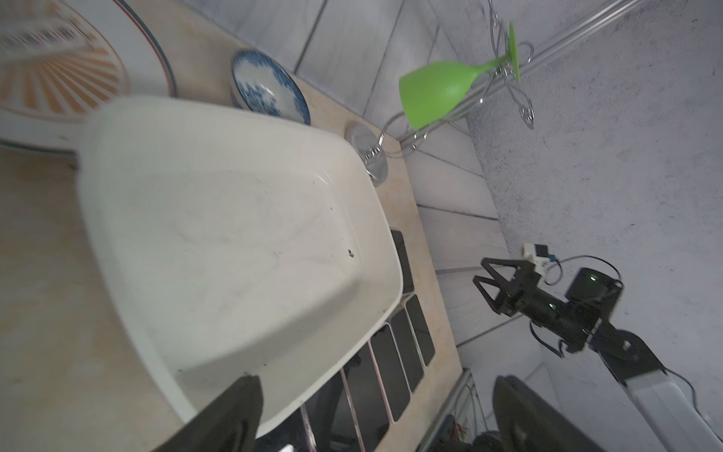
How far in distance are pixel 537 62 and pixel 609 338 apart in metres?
0.612

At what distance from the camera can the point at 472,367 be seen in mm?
767

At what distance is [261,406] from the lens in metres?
0.090

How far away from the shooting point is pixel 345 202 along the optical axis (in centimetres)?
45.8

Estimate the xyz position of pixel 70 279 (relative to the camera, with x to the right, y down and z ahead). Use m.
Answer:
(-0.227, 0.028, 0.192)

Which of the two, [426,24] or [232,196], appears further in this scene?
[426,24]

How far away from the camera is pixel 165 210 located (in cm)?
25.0

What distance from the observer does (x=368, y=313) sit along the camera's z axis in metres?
0.363

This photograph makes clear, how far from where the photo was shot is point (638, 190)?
0.566 metres

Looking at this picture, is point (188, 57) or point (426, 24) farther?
point (426, 24)

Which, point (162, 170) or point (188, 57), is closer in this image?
point (162, 170)

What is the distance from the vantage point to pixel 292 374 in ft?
0.872

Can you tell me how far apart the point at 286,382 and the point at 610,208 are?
760mm

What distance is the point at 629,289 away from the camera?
58.1 centimetres

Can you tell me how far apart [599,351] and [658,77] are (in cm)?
57.2

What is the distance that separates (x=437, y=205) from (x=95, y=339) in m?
0.763

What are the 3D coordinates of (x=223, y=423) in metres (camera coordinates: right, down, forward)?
(-0.040, 0.047, 0.069)

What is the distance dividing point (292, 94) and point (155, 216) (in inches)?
10.11

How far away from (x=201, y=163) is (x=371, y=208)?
0.825 ft

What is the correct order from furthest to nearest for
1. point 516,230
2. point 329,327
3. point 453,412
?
1. point 516,230
2. point 453,412
3. point 329,327

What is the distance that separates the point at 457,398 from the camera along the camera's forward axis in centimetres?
63.2

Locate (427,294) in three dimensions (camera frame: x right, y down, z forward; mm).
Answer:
(161, 144, 706)

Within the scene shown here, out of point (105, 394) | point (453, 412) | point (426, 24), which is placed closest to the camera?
point (105, 394)
